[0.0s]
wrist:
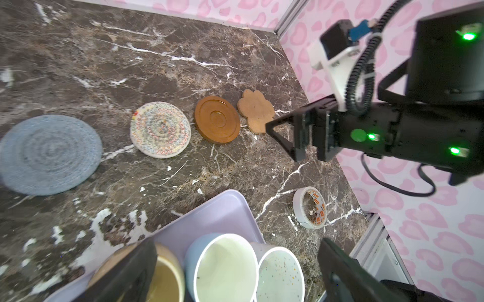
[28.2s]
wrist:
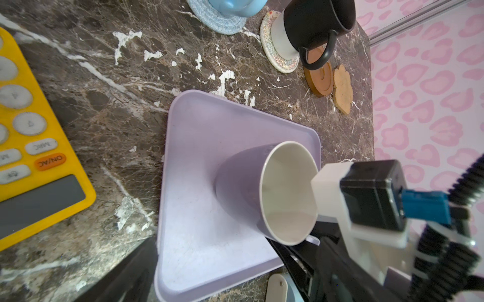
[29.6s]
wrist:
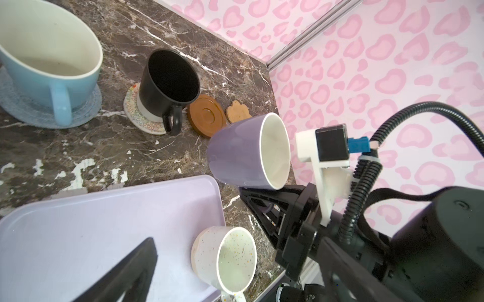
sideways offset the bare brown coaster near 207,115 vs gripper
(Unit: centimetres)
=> 6.8 cm left
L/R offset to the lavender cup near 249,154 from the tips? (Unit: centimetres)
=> 1.7 cm right
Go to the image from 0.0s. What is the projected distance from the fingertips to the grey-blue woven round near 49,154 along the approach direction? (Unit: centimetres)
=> 14.7 cm
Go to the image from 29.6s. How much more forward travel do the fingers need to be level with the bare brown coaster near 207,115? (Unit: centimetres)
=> 36.3 cm
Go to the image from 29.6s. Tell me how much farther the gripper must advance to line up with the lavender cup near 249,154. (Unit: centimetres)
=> 10.5 cm
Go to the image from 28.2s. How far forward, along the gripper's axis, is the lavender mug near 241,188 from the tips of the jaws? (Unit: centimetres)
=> 6.5 cm
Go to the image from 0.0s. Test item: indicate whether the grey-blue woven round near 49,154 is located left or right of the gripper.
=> left
